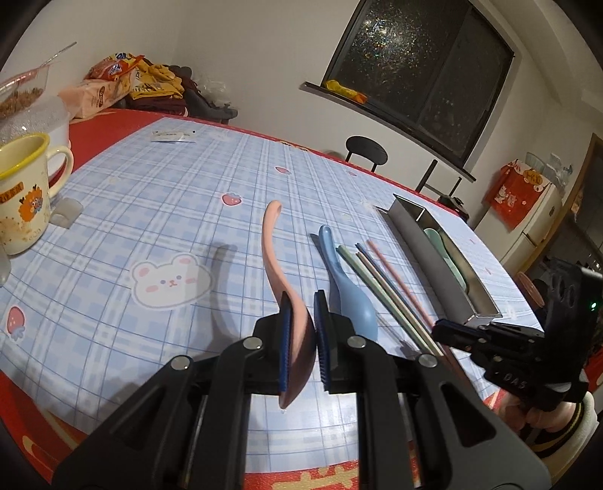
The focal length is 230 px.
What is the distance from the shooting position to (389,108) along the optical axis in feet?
4.189

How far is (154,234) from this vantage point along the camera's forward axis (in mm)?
183

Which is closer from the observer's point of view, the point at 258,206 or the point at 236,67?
the point at 258,206

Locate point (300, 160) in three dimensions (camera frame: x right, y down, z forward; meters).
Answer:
(-0.002, -0.181, 0.492)

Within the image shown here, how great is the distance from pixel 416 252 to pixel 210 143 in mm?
415

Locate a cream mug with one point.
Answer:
[22,188]

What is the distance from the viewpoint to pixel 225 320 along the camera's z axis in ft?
0.500

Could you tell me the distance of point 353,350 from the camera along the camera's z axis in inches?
2.90

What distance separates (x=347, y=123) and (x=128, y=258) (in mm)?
1345

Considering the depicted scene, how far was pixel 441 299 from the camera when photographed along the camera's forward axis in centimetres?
26.5

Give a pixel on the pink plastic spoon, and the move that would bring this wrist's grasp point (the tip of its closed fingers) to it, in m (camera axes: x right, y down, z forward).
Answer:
(274,274), offset (-0.015, -0.016, 0.003)

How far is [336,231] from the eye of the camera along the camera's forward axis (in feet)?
0.999

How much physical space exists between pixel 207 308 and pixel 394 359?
0.429 ft

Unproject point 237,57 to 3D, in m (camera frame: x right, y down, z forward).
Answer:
(-0.337, -0.964, 0.899)

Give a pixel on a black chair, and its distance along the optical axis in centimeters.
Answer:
[366,149], 115.0 centimeters

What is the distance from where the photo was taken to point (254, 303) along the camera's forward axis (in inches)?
6.83

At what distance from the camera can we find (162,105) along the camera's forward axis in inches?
21.55

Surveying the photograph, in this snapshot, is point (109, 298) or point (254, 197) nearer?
point (109, 298)

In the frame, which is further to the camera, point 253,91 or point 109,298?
point 253,91

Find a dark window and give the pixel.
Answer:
(421, 71)

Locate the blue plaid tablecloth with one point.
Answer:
[181,196]

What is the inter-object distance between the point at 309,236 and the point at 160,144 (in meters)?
0.306
